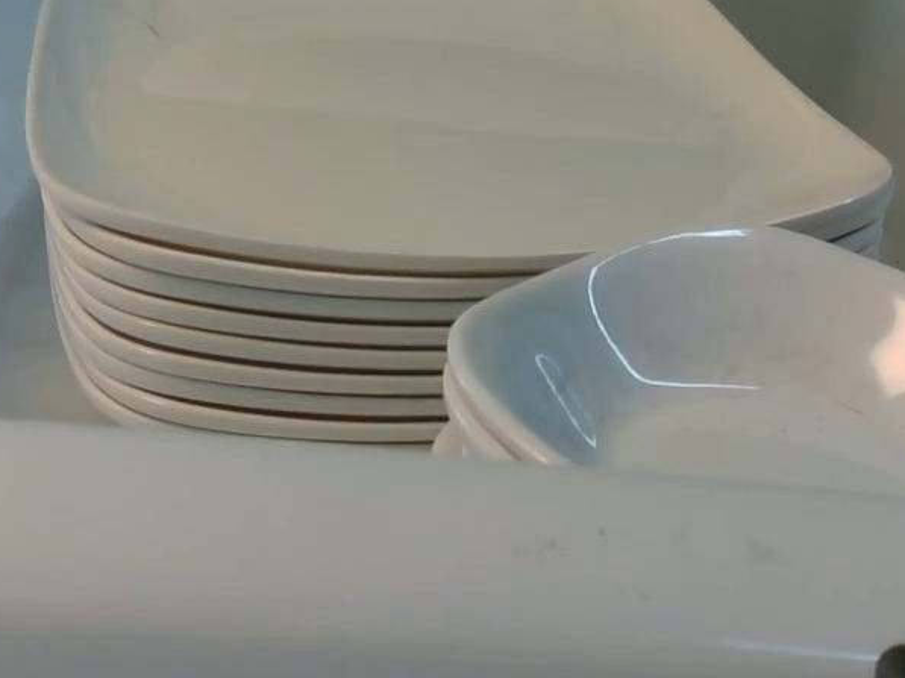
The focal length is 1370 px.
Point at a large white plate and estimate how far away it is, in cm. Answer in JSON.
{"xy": [493, 116], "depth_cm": 45.2}
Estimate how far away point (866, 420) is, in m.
0.29
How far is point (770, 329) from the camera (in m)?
0.31
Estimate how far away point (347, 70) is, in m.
0.48
